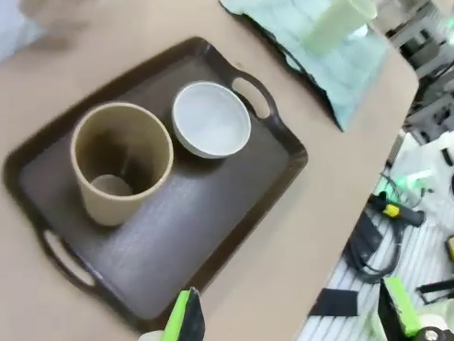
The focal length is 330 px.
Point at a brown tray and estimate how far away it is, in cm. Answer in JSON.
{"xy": [185, 233], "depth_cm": 42.7}
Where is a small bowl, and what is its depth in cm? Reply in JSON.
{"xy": [211, 123], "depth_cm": 48.8}
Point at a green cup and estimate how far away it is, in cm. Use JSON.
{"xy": [352, 8], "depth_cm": 57.0}
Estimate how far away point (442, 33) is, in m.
1.914
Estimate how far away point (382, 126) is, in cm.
75.9
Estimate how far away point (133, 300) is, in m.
0.361
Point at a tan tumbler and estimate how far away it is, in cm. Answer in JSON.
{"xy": [121, 153], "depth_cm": 34.1}
